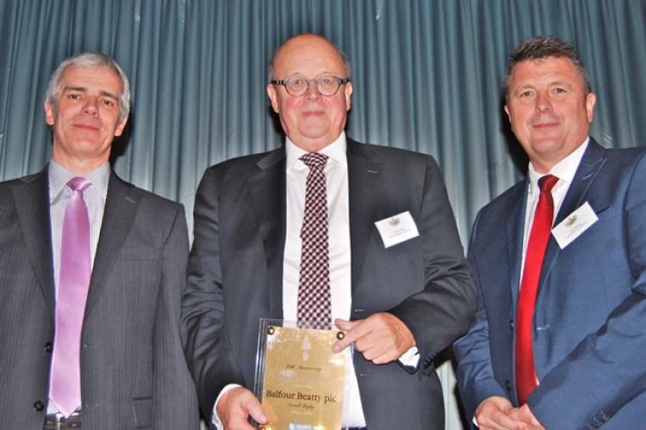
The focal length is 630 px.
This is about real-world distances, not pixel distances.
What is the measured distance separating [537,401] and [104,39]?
3.30 meters

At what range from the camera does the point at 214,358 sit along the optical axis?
2217 mm

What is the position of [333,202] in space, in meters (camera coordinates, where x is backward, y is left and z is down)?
(-2.47, -0.04, -0.05)

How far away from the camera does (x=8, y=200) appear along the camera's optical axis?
2.61m

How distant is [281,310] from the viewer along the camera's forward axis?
2232 mm

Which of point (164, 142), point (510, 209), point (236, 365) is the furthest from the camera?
point (164, 142)

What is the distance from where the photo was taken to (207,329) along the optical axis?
91.0 inches

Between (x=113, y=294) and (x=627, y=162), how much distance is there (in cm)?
202

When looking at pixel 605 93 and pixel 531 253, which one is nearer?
pixel 531 253

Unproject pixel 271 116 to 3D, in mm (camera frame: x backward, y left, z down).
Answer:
(-3898, 316, -608)

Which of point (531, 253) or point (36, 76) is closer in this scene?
point (531, 253)

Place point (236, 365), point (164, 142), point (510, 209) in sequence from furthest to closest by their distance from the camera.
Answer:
point (164, 142), point (510, 209), point (236, 365)

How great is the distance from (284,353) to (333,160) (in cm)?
95

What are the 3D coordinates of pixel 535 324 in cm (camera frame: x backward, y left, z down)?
(-231, -78, 40)

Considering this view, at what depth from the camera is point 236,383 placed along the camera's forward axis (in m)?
2.12

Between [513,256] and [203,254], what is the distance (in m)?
1.26

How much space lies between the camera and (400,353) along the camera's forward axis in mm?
2029

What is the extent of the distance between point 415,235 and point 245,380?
0.80 m

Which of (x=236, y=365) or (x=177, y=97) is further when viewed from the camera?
(x=177, y=97)

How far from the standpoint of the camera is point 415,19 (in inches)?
158

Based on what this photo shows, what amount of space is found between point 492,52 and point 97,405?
3026 millimetres

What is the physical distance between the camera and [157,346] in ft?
8.36

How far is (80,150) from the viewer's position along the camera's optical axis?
9.07 feet
